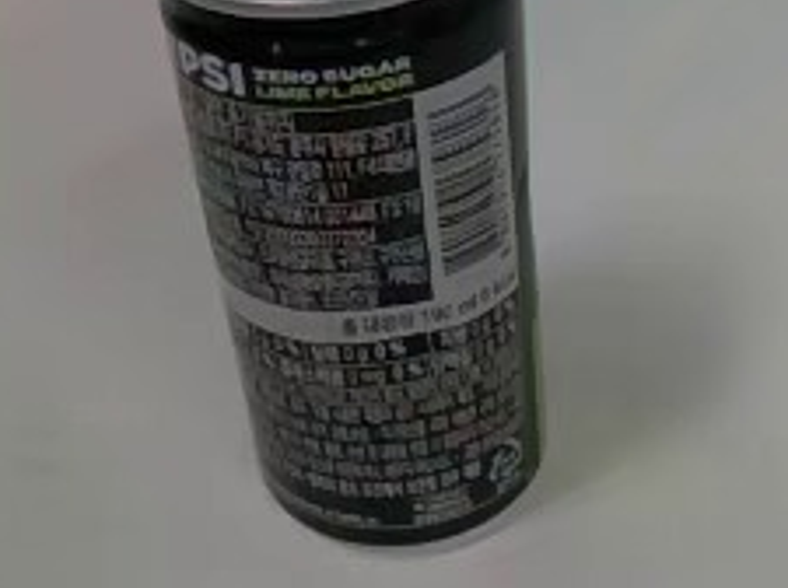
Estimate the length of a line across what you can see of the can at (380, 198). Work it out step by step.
Real size ≈ 4.7 cm
Endpoints: (209, 220), (525, 181)
Size in the image = √((525 − 209)² + (220 − 181)²) = 318 px
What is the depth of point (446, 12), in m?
0.181
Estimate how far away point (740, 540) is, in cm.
22.4
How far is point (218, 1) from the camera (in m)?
0.181
